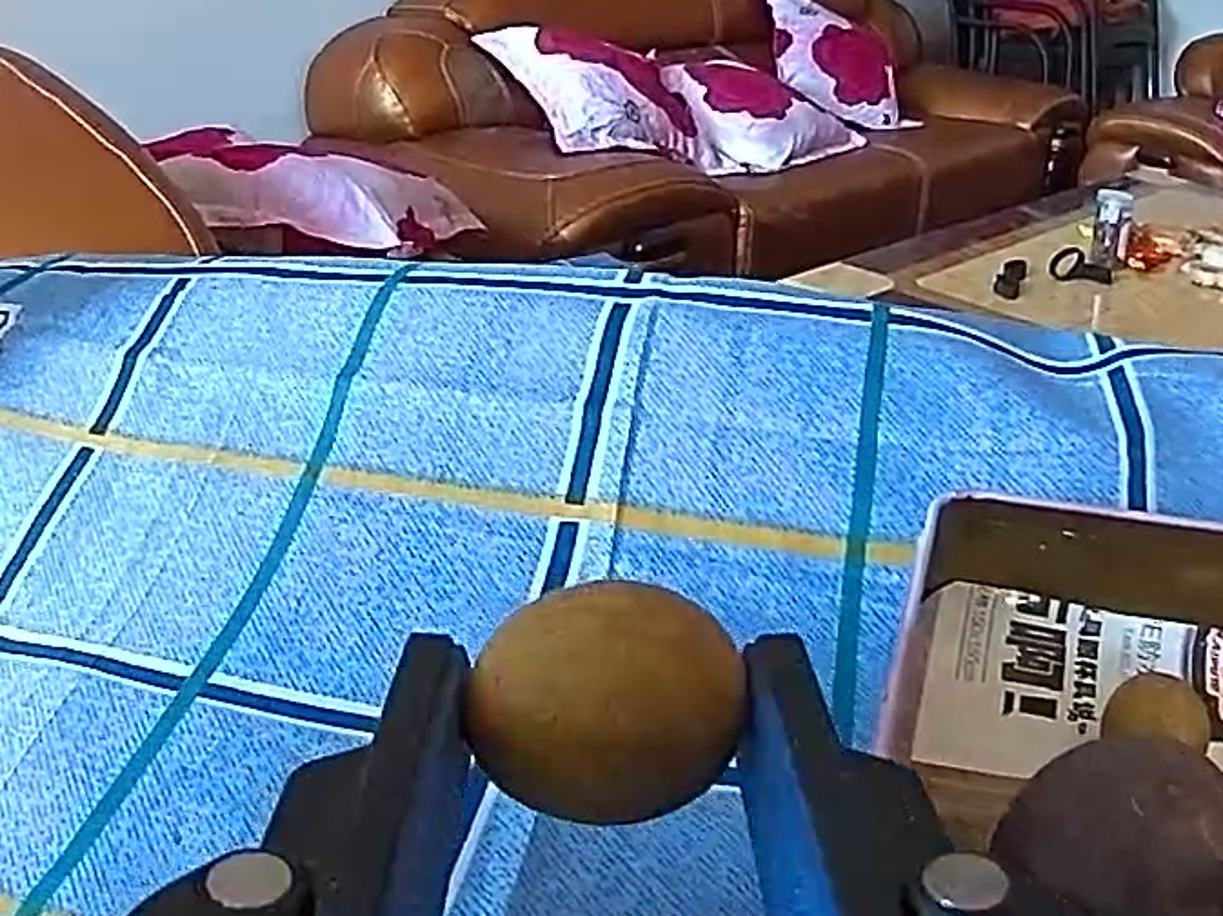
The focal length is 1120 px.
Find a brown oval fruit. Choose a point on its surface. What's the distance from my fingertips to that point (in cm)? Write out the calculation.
Where the fingertips would meet: at (601, 685), depth ~ 12.9 cm
Brown oval fruit: at (604, 698), depth ~ 10.5 cm
Ahead = object depth - fingertip depth = 10.5 - 12.9 = -2.4 cm
Right of the fingertips ~ 0.0 cm
Down from the fingertips ~ -0.5 cm
Straight-line distance = sqrt(ahead**2 + right**2 + down**2) = sqrt((-2.4)**2 + 0.0**2 + (-0.5)**2) = 2.5 cm
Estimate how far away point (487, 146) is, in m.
2.204
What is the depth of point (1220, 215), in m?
1.897
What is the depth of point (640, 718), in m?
0.105
